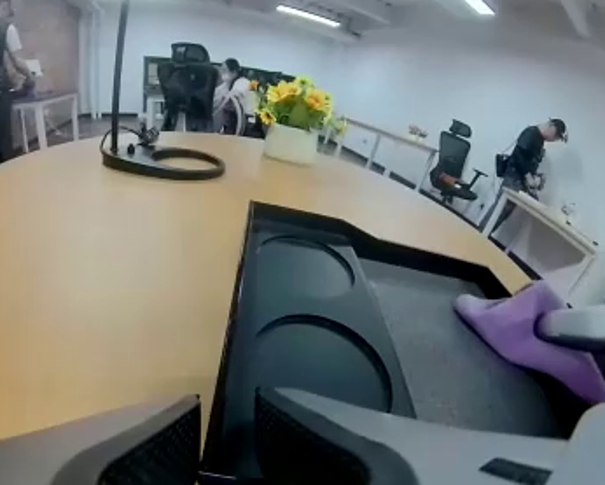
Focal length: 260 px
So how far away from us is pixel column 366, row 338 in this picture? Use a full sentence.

From the look of it, pixel column 366, row 338 is 166mm from the camera.

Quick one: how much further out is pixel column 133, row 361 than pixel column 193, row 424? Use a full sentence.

The range offset of pixel column 133, row 361 beyond pixel column 193, row 424 is 36mm.

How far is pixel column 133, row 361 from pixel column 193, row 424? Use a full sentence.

Going straight from pixel column 133, row 361 to pixel column 193, row 424 covers 65mm.

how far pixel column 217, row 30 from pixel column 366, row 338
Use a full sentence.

Pixel column 217, row 30 and pixel column 366, row 338 sit about 5552mm from each other.

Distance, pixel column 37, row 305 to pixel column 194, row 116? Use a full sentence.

Measured point to point, pixel column 37, row 305 and pixel column 194, row 116 are 2061mm apart.

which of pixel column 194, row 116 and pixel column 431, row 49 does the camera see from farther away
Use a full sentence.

Given pixel column 194, row 116 and pixel column 431, row 49, the farther one from the lens is pixel column 431, row 49.

